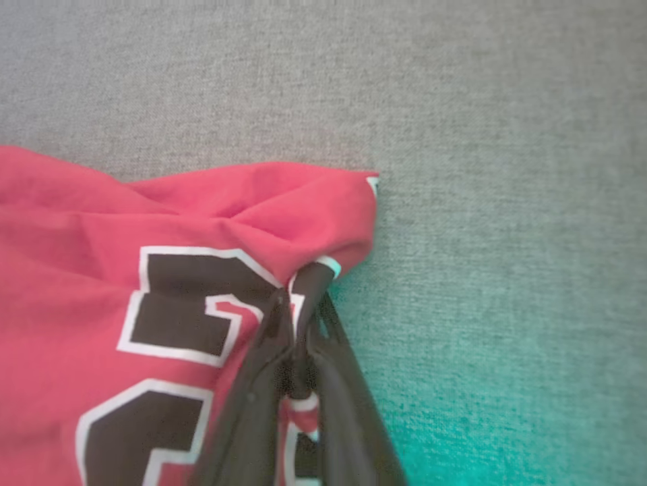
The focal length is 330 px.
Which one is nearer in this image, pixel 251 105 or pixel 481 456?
pixel 481 456

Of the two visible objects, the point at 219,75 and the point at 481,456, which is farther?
the point at 219,75

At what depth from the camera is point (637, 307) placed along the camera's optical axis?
0.290 feet

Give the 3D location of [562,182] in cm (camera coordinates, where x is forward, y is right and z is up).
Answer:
(10.0, 6.8, 1.7)

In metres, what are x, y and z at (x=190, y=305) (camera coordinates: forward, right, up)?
(0.088, -0.037, -0.017)

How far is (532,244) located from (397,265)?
0.037m

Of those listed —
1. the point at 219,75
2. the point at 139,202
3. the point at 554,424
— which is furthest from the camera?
the point at 219,75

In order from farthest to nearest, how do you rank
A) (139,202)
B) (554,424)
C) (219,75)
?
1. (219,75)
2. (139,202)
3. (554,424)

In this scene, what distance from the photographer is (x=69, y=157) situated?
0.435ft

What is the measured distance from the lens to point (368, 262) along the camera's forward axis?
101 millimetres

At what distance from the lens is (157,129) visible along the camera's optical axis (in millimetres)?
128

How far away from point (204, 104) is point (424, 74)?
0.261ft

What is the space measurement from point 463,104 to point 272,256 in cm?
7.8

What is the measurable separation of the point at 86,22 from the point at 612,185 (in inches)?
9.06

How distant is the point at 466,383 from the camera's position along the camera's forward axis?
3.50 inches

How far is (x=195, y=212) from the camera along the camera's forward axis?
0.105m

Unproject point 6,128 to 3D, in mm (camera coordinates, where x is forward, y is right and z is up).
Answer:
(147, -152, 56)

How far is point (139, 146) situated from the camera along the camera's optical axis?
5.01 inches

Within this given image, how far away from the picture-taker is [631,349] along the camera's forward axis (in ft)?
0.282

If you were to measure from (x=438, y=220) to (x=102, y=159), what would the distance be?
12.8 cm

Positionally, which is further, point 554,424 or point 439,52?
point 439,52

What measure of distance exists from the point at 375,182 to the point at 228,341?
2.45 inches

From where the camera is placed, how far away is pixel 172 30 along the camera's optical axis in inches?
5.72
